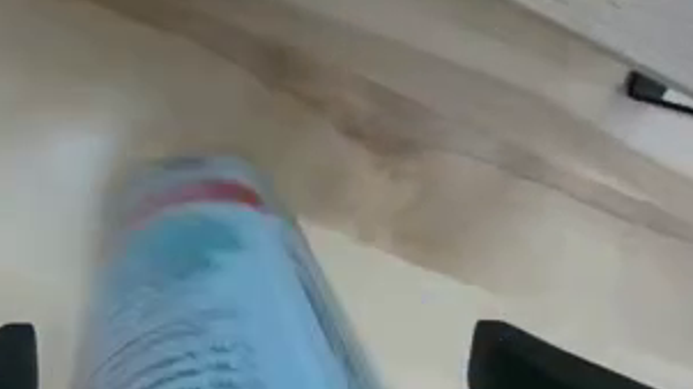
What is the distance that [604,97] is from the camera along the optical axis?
23.3cm

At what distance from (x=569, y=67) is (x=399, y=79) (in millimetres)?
49

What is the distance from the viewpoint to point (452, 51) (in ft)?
0.71

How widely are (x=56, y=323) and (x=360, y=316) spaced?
92mm

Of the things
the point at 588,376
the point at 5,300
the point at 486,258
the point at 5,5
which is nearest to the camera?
the point at 588,376

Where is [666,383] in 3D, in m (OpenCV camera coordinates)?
(0.105, 0.064, 0.273)

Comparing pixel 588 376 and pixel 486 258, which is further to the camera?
pixel 486 258

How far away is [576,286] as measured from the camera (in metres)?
0.25

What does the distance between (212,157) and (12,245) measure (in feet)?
0.20

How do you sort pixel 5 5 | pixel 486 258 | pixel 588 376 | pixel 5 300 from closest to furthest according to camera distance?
pixel 588 376
pixel 5 5
pixel 5 300
pixel 486 258

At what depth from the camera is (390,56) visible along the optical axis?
0.21 meters

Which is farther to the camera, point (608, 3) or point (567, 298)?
point (567, 298)

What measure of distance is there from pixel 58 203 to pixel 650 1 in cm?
15.4

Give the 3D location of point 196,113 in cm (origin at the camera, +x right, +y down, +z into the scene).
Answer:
(-4.1, -2.2, 20.2)

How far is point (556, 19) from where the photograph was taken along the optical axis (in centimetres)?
18.4

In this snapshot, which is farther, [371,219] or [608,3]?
[371,219]

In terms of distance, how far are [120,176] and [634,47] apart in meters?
0.13

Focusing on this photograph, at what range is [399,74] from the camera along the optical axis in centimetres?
21.4

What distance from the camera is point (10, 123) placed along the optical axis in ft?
0.62

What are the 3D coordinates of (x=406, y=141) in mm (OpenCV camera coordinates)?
(16, -15, 221)

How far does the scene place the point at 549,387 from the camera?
0.321 feet

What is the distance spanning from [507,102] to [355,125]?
4.4cm

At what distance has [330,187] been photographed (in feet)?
0.72
